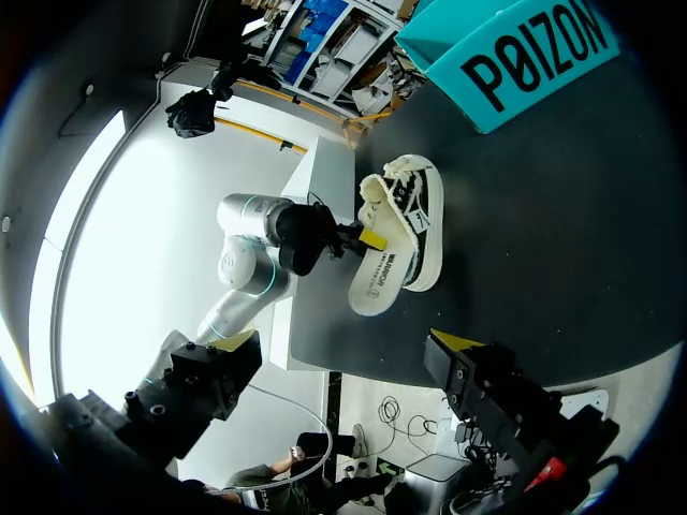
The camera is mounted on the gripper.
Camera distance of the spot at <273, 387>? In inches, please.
Approx. 56.6 inches
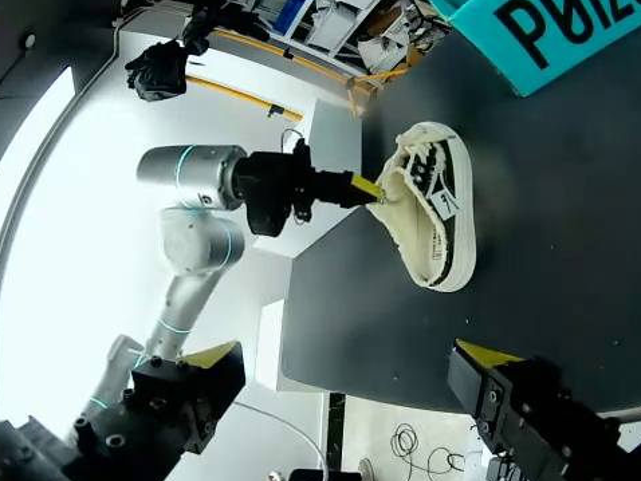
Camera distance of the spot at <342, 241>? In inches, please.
Approx. 24.7 inches
